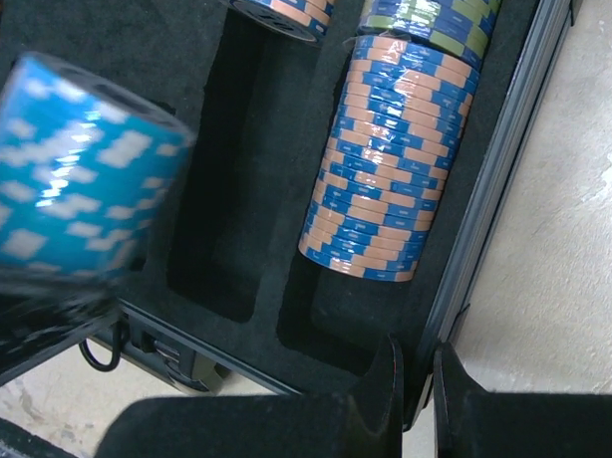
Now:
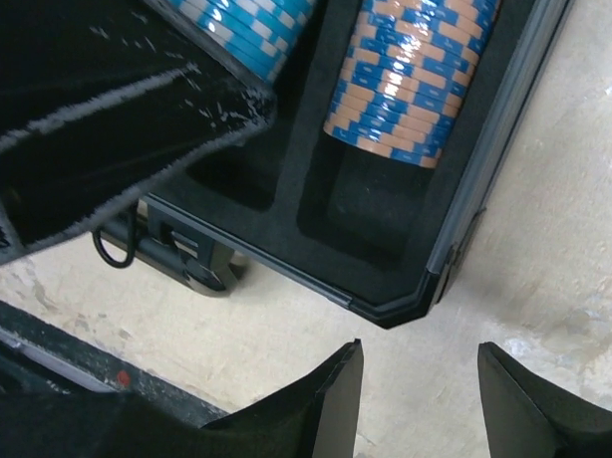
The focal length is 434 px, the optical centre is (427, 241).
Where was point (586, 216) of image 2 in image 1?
[573, 322]
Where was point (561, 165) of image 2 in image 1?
[544, 272]
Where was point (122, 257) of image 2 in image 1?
[107, 360]
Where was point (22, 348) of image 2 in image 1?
out of view
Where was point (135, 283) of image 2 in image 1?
[122, 391]
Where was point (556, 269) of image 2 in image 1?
[547, 375]
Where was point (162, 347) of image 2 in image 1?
hidden
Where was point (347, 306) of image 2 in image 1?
hidden
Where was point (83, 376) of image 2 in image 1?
out of view
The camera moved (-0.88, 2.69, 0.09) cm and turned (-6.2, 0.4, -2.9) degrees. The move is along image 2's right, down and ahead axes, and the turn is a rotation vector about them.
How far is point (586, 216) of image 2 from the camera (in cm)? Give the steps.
In image 1: (573, 322)
Lens distortion: small
Without the rotation = (573, 322) rotated by (6.2, -0.4, 2.9) degrees = (564, 281)
Disparity in y = 281 − 216 = 65 px
Pixels from centre = 281 − 241 = 40 px
Depth = (focal length × move down − pixels from centre × move ahead) / disparity = (434 × 2.69 − 40 × 0.09) / 65 = (1167.46 − 3.6) / 65 = 1163.86 / 65 = 17.9 cm
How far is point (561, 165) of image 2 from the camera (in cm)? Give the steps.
In image 1: (544, 272)
Lens distortion: small
Without the rotation = (544, 272) rotated by (6.2, -0.4, 2.9) degrees = (540, 231)
Disparity in y = 231 − 165 = 66 px
Pixels from centre = 231 − 241 = -10 px
Depth = (focal length × move down − pixels from centre × move ahead) / disparity = (434 × 2.69 − (-10) × 0.09) / 66 = (1167.46 − (-0.9)) / 66 = 1168.36 / 66 = 17.7 cm
